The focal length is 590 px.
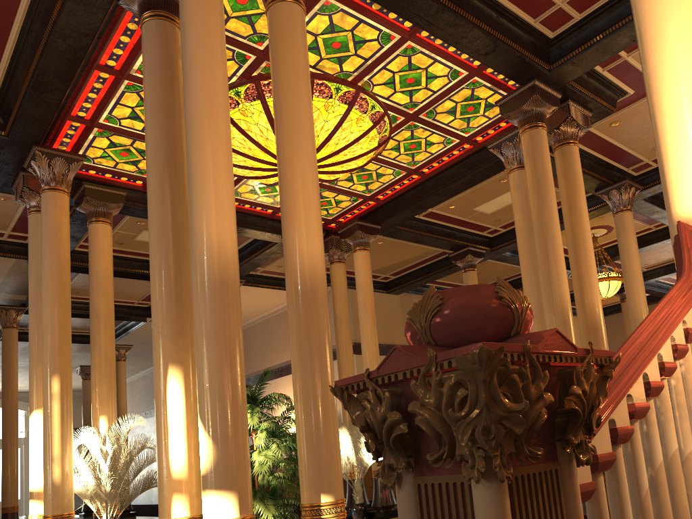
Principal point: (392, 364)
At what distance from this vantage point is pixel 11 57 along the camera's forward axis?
6.75m

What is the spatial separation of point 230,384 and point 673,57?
3260 mm

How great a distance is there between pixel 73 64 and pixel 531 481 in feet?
24.7

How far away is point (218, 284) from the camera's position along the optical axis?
14.1ft

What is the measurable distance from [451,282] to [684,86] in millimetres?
15678

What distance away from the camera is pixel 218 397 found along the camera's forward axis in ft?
13.7

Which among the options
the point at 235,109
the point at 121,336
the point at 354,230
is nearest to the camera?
the point at 235,109

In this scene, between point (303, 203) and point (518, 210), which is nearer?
point (303, 203)

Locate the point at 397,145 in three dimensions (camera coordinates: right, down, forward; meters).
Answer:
(0.04, -3.58, 9.64)

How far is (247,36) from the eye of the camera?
6.83m

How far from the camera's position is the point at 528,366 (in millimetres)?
1114

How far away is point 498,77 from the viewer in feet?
26.6

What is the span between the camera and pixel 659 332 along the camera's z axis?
2019mm

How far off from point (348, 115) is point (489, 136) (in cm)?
275

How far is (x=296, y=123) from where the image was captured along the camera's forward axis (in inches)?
200

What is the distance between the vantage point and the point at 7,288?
1475 cm

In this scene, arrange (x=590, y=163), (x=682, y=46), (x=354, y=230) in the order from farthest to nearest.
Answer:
(x=354, y=230)
(x=590, y=163)
(x=682, y=46)

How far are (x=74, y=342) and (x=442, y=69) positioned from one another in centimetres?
1652

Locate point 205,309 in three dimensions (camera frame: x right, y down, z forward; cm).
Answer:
(-137, -40, 428)

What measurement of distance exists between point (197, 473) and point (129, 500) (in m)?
4.50

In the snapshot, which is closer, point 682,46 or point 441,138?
point 682,46

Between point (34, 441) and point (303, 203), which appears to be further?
point (34, 441)

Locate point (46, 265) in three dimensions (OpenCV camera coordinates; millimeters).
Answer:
(-4738, -1349, 8013)
